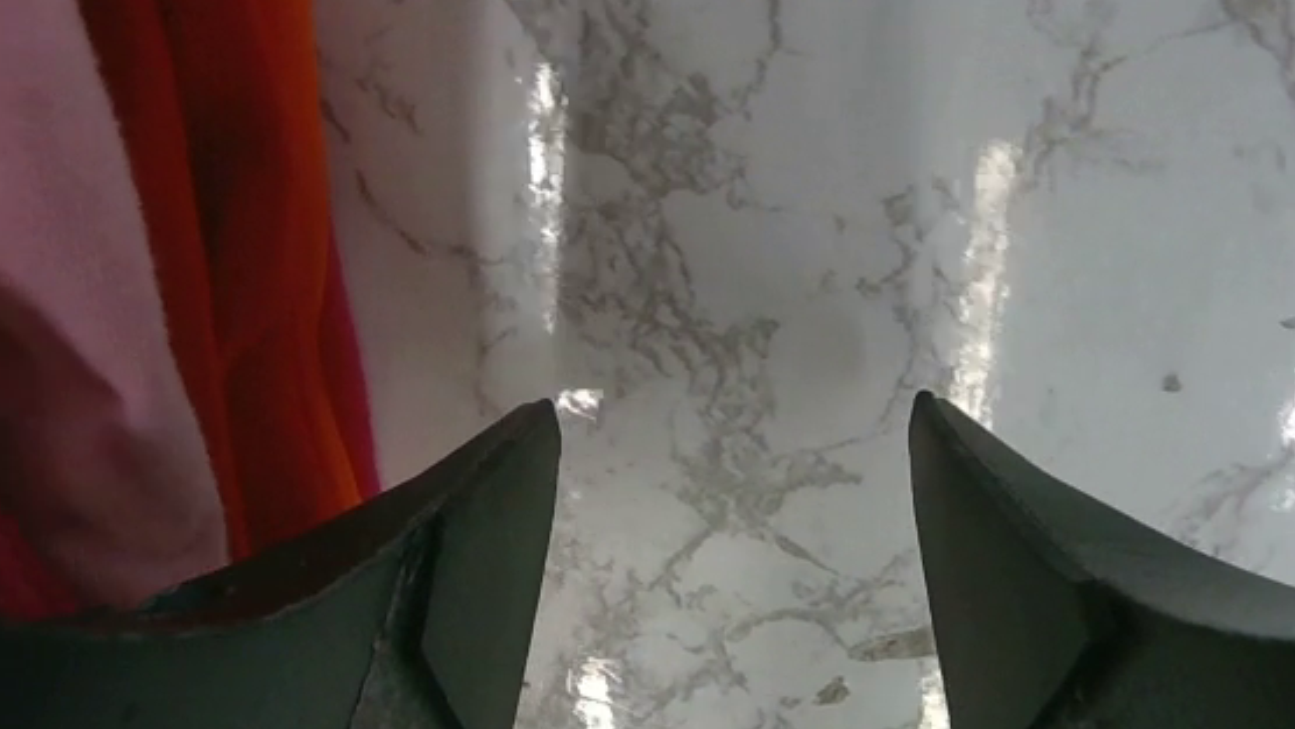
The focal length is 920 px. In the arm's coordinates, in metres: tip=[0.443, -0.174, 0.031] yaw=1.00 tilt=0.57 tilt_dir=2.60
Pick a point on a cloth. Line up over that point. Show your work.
Cloth: at (98, 462)
Going straight down, the gripper lands at: (732, 384)
Gap right in the picture ~ -0.062 m
Gap up in the picture ~ 0.021 m (measured parallel to the ground, though from here the point appears below the landing spot)
Picture right, in the arm's axes = (cos(yaw), sin(yaw)) = (cos(1.00), sin(1.00)) = (0.540, 0.841)
Picture up, in the arm's axes = (-sin(yaw), cos(yaw)) = (-0.841, 0.540)
Move = gap right * picture right + gap up * picture up = -0.062 * (0.540, 0.841) + 0.021 * (-0.841, 0.540) = (-0.051, -0.041) m
New position = tip + move = (0.443, -0.174) + (-0.051, -0.041) = (0.392, -0.215) m
Distance to move = sqrt((-0.051)**2 + (-0.041)**2) = 0.065 m
Lined up to begin with (within 0.02 m)? 0.065 >= 0.02, so no
